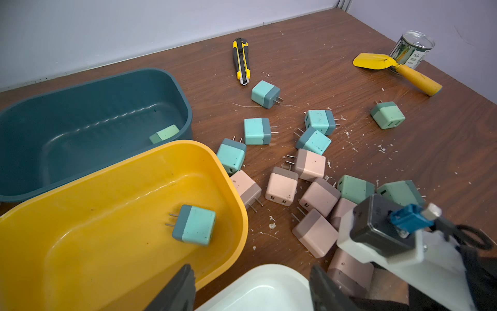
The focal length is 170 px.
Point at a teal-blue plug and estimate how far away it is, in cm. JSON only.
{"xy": [313, 141], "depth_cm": 29.5}
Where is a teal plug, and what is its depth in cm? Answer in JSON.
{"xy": [194, 227], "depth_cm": 21.5}
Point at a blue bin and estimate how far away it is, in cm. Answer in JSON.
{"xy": [73, 130], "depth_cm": 30.1}
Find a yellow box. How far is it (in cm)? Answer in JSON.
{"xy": [92, 253], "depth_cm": 21.8}
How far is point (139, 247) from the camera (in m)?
0.224
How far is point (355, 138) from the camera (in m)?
0.343
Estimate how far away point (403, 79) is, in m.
0.447
